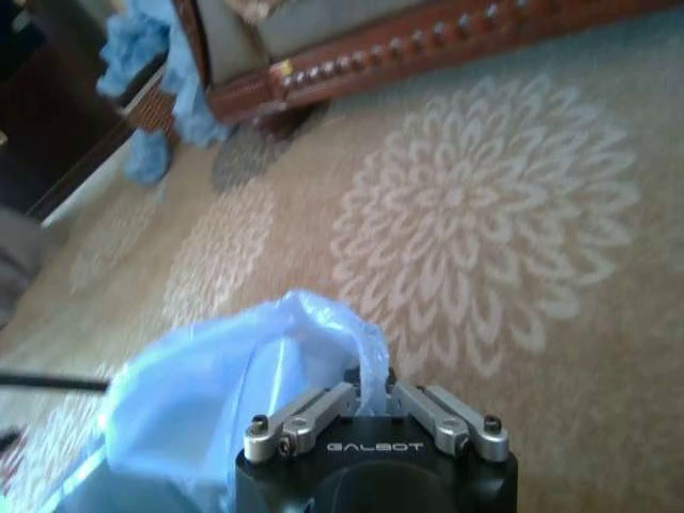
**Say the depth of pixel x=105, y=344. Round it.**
Roughly 87 centimetres

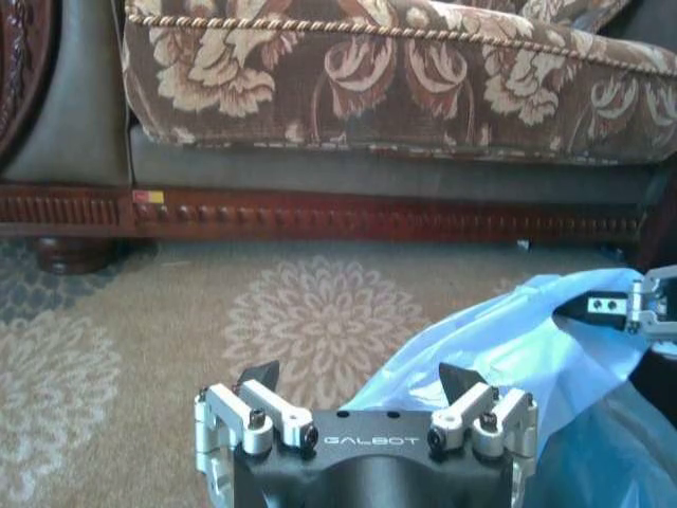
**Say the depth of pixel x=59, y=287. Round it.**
Roughly 70 centimetres

